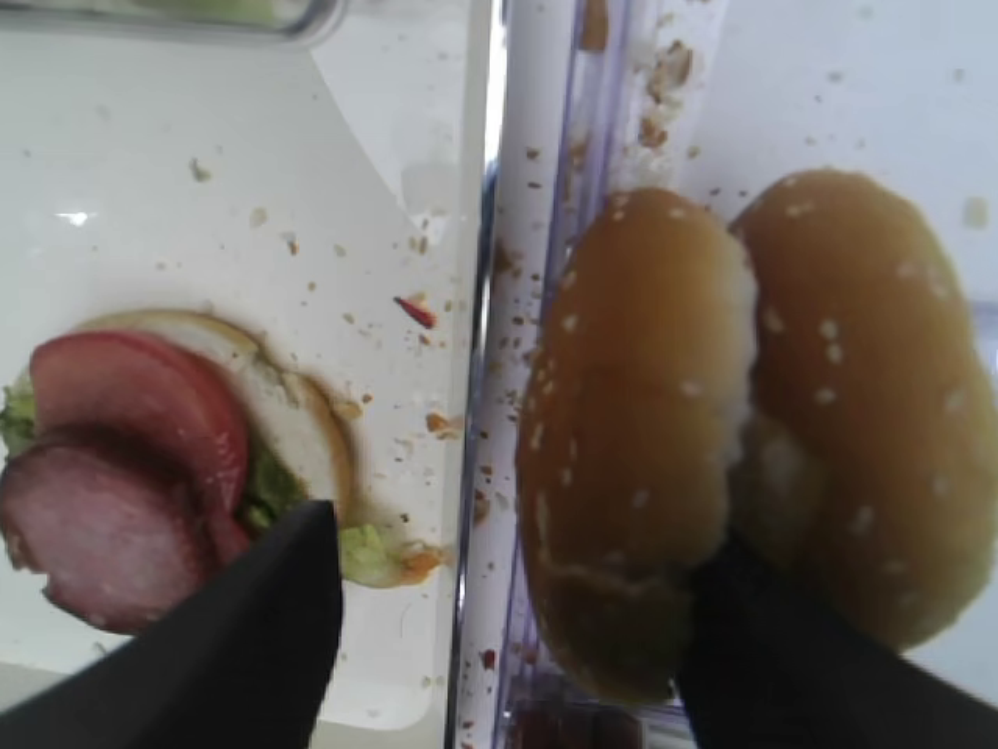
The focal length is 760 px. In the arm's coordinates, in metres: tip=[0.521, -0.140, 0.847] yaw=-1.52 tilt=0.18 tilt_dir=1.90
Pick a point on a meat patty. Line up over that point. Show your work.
Meat patty: at (99, 515)
Going straight down, the gripper lands at: (553, 364)
Offset right in the image ≈ -0.098 m
Offset up in the image ≈ -0.027 m
Image right, in the arm's axes = (cos(yaw), sin(yaw)) = (cos(-1.52), sin(-1.52)) = (0.051, -0.999)
Image up, in the arm's axes = (-sin(yaw), cos(yaw)) = (0.999, 0.051)
Move = offset right * image right + offset up * image up = -0.098 * (0.051, -0.999) + (-0.027) * (0.999, 0.051) = (-0.032, 0.097) m
New position = tip + move = (0.521, -0.140) + (-0.032, 0.097) = (0.489, -0.043) m
Length of the move = sqrt((-0.032)^2 + 0.097^2) = 0.102 m
Lined up already (within 0.02 m)? 0.102 >= 0.02, so no
